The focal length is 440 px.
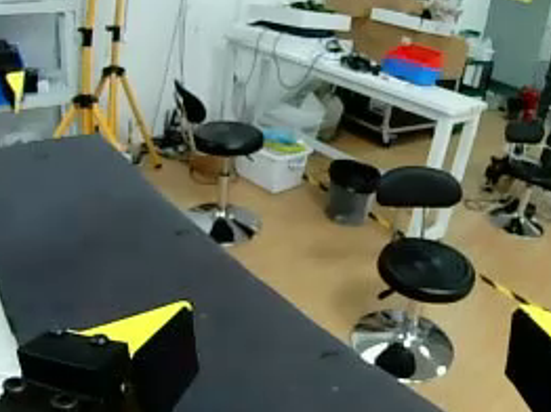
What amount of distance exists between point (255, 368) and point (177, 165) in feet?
7.73

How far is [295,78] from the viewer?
284.3 cm

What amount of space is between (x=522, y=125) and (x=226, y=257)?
2449 millimetres

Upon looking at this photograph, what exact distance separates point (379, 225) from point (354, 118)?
1452 millimetres

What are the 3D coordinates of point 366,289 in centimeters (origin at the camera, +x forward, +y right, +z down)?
(177.1, 36.6, 34.4)

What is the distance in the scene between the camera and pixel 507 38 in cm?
458.3

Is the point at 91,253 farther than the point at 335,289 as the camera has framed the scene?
No

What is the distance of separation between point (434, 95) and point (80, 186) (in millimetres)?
1547

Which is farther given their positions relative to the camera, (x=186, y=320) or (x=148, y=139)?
(x=148, y=139)

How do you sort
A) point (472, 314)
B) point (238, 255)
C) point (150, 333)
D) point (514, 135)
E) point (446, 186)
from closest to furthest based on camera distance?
point (150, 333)
point (446, 186)
point (472, 314)
point (238, 255)
point (514, 135)

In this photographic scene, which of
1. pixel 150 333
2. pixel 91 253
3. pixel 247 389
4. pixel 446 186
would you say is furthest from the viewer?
pixel 446 186

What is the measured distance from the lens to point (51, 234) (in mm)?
578

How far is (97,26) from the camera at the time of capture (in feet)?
7.12

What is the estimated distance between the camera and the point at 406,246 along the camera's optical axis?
54.96 inches

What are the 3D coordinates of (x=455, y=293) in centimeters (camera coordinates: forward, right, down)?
(119.3, 51.0, 26.3)

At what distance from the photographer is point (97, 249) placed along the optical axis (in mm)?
568

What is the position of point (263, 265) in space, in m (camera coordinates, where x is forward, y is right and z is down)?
(1.869, -0.053, 0.253)

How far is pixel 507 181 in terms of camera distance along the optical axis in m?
2.88

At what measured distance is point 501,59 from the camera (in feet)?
15.49

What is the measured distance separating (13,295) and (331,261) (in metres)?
1.58

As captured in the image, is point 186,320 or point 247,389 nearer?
point 186,320

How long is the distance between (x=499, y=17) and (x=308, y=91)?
3.21m

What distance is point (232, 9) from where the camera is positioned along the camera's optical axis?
8.958 feet
